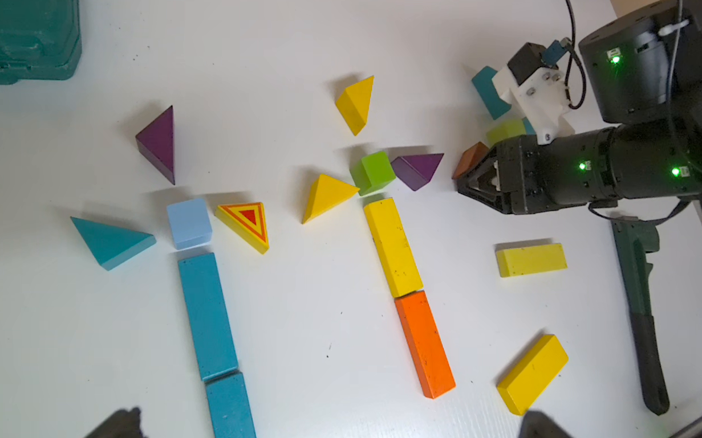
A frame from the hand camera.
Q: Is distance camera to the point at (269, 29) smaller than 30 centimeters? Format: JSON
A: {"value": false}
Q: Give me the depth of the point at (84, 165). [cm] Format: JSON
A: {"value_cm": 30.1}
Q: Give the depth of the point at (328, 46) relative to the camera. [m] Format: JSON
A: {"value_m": 0.423}
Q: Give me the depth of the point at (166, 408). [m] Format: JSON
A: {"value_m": 0.284}
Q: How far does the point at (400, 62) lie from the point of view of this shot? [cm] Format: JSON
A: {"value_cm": 45.8}
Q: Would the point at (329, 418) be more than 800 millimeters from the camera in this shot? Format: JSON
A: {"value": false}
